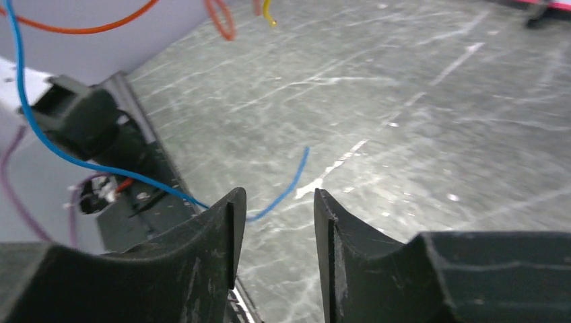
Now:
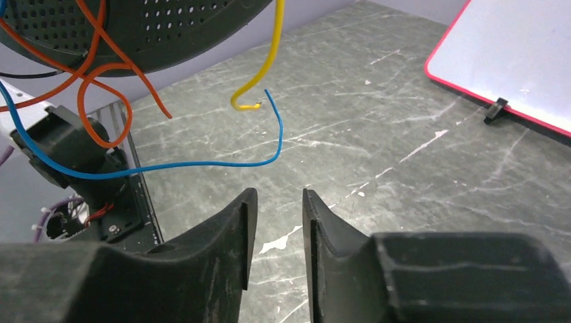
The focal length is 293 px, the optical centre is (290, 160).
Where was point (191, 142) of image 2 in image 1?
[203, 100]
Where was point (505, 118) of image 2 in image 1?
[549, 18]
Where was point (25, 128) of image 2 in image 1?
[29, 102]
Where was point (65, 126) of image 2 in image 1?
[72, 96]
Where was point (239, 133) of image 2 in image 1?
[251, 83]
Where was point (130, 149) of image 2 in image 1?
[142, 117]
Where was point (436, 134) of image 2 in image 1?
[469, 49]
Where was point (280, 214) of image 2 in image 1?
[310, 157]
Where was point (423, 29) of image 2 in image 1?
out of view
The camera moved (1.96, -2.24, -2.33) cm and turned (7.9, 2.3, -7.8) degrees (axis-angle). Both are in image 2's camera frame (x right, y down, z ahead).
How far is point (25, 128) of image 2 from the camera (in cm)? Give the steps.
Match in image 1: (29, 102)
Lens distortion: small
With the camera's turn undone = (29, 102) rotated by (-7.9, -2.3, 7.8) degrees = (22, 106)
Parallax in y = 106 − 128 = -22 px
Pixels from centre = 106 − 160 = -54 px
Depth = (focal length × move down − pixels from centre × move ahead) / parallax = (293 × (-2.24) − (-54) × (-2.33)) / (-22) = (-656.32 − 125.82) / (-22) = -782.14 / (-22) = 35.6 cm
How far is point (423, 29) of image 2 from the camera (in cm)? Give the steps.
Match in image 1: out of view, so can't triangulate
Depth ≈ 65.5 cm
